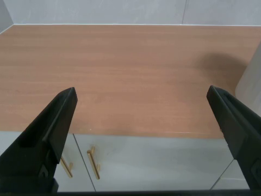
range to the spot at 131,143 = 0.40 m
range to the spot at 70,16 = 0.81 m
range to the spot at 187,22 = 0.81 m
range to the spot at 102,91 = 0.46 m
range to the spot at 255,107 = 0.38 m
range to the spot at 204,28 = 0.80 m
